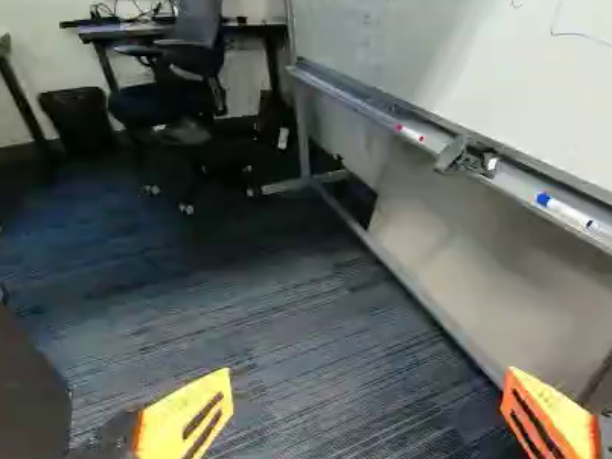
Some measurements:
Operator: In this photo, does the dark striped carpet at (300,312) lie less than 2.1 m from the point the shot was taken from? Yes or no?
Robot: yes
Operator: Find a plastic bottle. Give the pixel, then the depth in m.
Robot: not found
